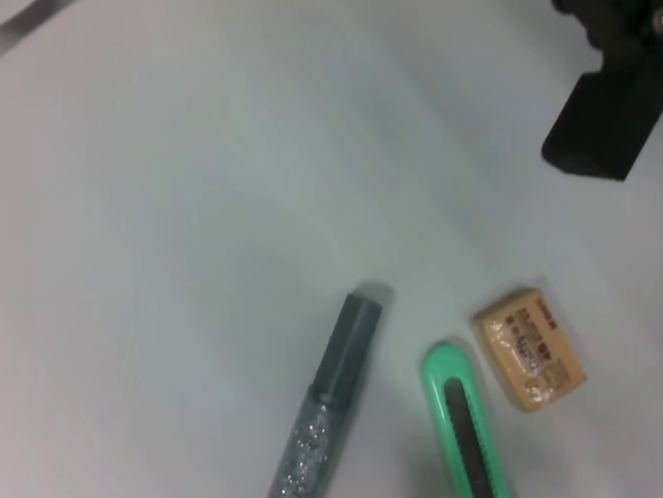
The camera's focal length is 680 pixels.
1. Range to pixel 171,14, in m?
0.205 metres
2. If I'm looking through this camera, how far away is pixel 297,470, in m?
0.193 metres
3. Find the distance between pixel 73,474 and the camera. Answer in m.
0.196 metres
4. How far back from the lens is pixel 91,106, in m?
0.201 metres
